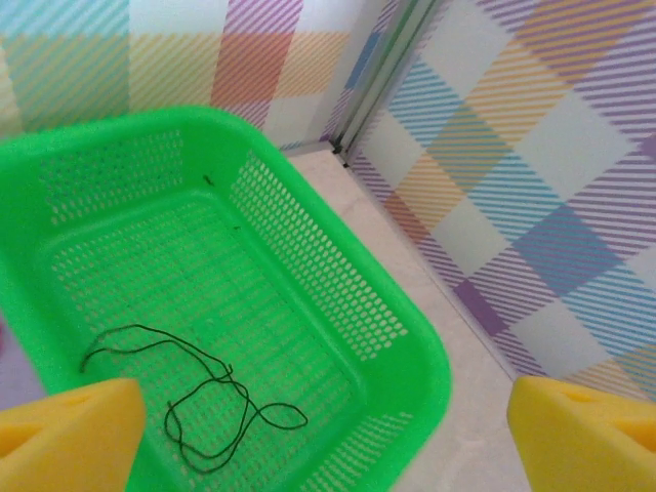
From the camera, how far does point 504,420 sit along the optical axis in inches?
18.04

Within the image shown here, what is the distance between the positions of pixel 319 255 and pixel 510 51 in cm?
31.8

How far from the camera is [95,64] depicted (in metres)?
0.330

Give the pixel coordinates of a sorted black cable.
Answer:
[216,401]

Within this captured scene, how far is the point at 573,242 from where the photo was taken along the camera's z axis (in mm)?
467

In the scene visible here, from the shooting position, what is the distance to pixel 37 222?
0.347 m

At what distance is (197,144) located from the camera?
1.384ft

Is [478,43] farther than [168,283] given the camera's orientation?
Yes

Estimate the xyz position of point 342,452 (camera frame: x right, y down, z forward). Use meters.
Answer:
(0.017, 0.170, 0.332)

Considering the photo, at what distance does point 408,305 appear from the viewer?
14.47 inches

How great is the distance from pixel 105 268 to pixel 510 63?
48.4cm

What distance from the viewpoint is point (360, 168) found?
0.674m

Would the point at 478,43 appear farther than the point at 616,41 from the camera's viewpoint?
Yes

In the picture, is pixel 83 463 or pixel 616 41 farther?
pixel 616 41

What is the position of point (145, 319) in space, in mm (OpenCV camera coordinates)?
(-161, 65, 364)

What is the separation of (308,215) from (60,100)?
236 mm

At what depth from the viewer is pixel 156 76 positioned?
374 mm

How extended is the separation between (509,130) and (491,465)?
1.241 feet
